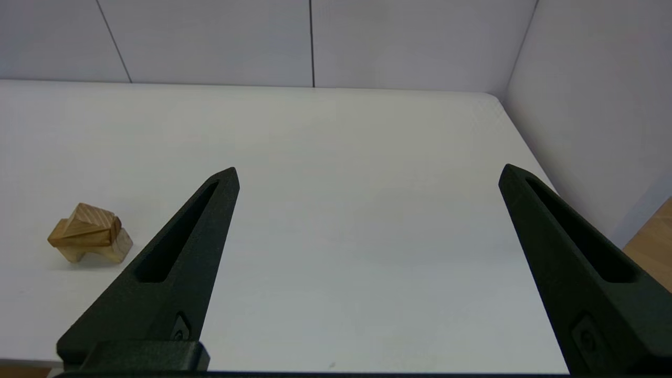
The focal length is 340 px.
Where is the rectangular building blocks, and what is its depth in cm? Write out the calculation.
Pixel: (63, 237)
Edge pixels: (69, 217), (118, 263)
Size in the image = sqrt((118 - 69)^2 + (263 - 217)^2) = 67 px
True size ≈ 6.8 cm
Depth = focal length * true size / size in the image = 340 * 6.8 / 67 = 34.5 cm
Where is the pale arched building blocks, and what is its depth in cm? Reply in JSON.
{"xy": [113, 251], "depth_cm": 36.1}
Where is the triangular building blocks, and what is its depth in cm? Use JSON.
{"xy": [90, 221], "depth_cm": 35.3}
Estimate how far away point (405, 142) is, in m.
0.559
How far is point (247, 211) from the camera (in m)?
0.438
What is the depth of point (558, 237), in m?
0.089
